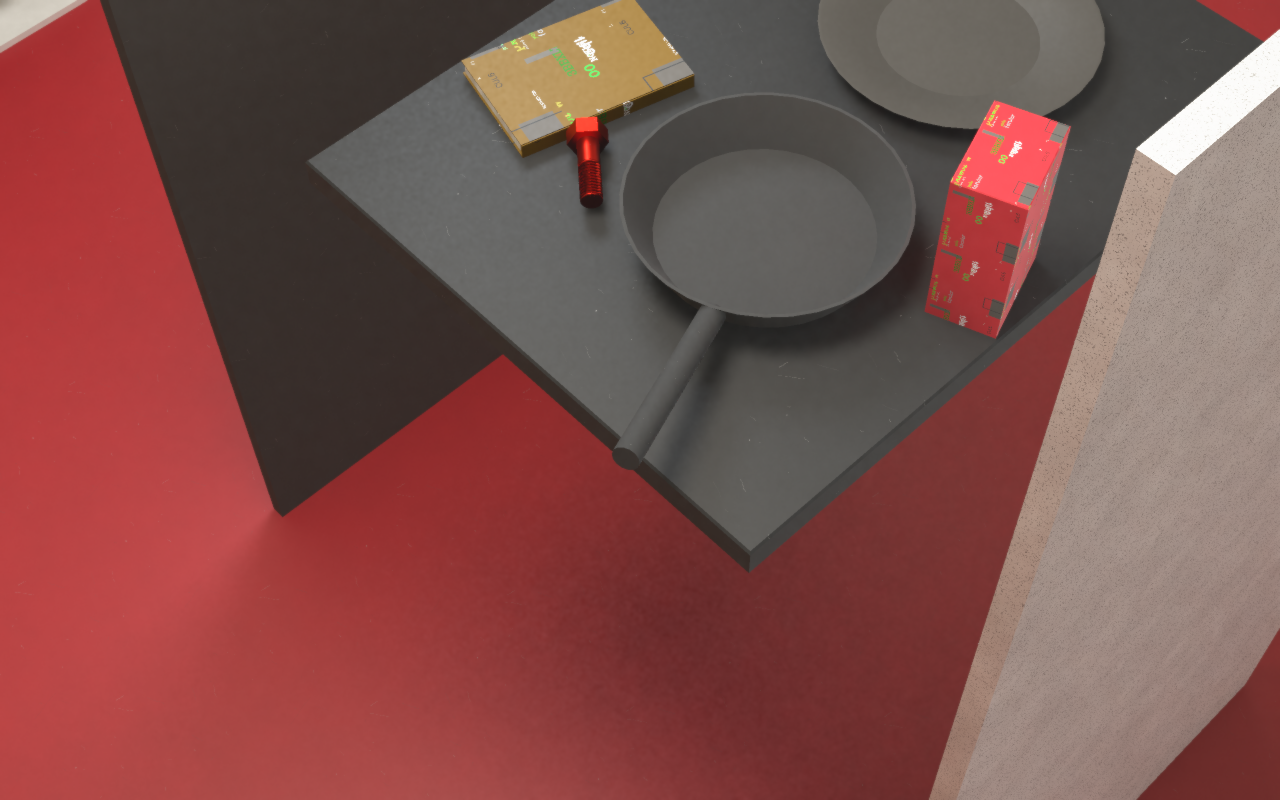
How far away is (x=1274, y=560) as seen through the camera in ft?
5.622

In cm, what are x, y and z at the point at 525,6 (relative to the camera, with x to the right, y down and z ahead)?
(-13.5, -46.3, 210.7)

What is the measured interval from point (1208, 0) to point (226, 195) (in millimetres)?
1784

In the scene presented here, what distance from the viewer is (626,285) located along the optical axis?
1459mm

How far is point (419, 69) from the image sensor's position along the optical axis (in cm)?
203.9

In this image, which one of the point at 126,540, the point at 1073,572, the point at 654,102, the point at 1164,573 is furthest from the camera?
the point at 126,540

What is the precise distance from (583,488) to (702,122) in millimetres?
996

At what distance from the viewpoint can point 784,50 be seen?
161.1 cm

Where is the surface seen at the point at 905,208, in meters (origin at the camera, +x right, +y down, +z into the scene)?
(0.215, -0.155, 1.454)

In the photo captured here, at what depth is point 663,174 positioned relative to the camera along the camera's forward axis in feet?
4.944

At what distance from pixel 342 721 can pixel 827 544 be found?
672 mm

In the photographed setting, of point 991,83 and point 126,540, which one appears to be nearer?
point 991,83

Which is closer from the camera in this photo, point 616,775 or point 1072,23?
point 1072,23

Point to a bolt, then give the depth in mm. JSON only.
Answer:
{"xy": [588, 152], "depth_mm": 1509}

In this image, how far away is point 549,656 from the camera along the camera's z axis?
229.5 cm

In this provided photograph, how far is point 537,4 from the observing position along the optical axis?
212.1cm

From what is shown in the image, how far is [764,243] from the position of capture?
4.849ft

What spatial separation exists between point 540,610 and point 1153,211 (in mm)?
1656

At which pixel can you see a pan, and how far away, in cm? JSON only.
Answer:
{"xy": [758, 223], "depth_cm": 149.0}
